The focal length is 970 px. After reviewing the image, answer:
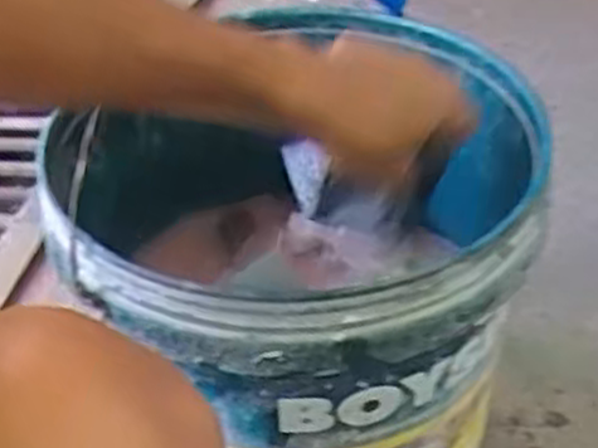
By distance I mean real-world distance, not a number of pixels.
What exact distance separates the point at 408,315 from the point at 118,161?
334mm

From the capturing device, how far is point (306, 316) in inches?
19.32

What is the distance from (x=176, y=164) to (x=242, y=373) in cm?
28.1

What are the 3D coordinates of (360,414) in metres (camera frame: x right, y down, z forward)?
(0.035, 0.109, 0.557)

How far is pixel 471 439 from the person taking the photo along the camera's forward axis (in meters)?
0.663

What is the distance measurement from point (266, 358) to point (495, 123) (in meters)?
0.248

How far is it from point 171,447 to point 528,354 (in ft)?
2.045

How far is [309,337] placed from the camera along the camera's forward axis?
49.8cm

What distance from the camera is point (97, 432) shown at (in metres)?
0.292

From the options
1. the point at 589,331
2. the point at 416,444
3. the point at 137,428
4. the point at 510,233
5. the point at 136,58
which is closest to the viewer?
the point at 137,428

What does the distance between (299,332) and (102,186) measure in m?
0.325

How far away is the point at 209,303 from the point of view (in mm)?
497

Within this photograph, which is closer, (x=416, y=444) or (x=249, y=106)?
(x=249, y=106)

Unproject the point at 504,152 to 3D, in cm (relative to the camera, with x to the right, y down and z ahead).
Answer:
(13.7, -4.8, 66.4)

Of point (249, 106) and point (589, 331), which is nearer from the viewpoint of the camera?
point (249, 106)

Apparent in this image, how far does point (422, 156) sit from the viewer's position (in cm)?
59.7

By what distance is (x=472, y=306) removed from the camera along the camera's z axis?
1.703 feet

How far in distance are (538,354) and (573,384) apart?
44mm

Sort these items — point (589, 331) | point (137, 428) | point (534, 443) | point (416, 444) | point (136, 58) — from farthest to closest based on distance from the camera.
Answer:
point (589, 331), point (534, 443), point (416, 444), point (136, 58), point (137, 428)

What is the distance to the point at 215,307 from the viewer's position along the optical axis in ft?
1.628

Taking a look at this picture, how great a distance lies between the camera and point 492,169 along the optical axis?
2.244 feet

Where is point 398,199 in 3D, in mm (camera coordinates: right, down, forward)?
(65, -16, 639)
